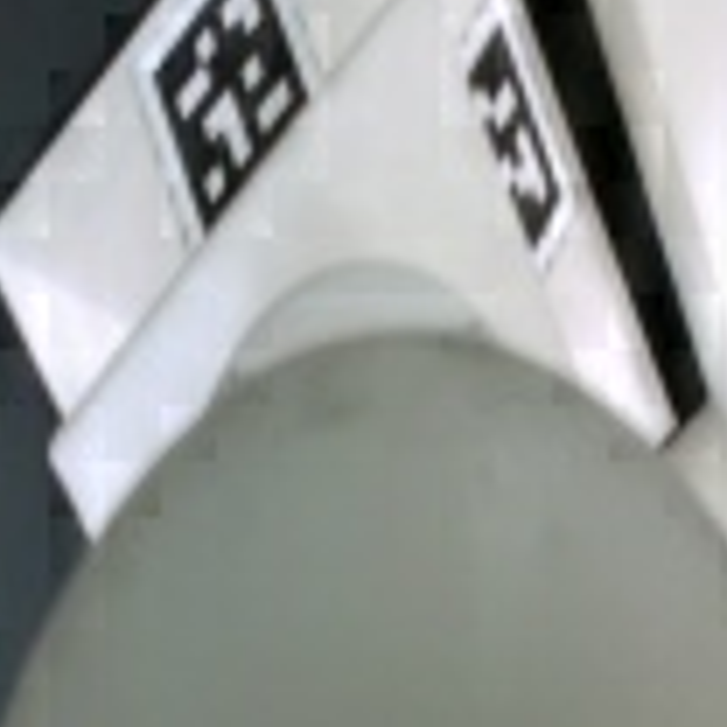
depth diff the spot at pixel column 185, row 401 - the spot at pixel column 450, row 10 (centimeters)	-4
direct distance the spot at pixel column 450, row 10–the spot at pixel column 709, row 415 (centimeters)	6
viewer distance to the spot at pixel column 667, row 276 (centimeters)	20
